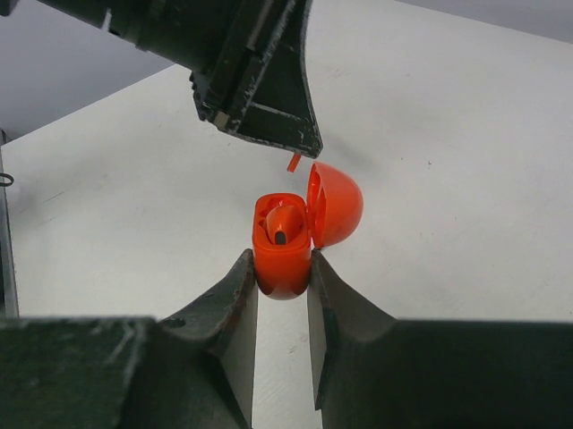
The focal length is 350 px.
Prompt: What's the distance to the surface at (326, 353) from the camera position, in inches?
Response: 3.4 in.

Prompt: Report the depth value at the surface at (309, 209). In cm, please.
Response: 12.4 cm.

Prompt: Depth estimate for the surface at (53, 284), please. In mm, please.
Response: 341 mm.

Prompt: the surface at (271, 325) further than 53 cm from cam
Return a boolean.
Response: False

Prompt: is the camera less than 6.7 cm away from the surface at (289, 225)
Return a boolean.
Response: False

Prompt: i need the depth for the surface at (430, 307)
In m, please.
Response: 0.259 m.

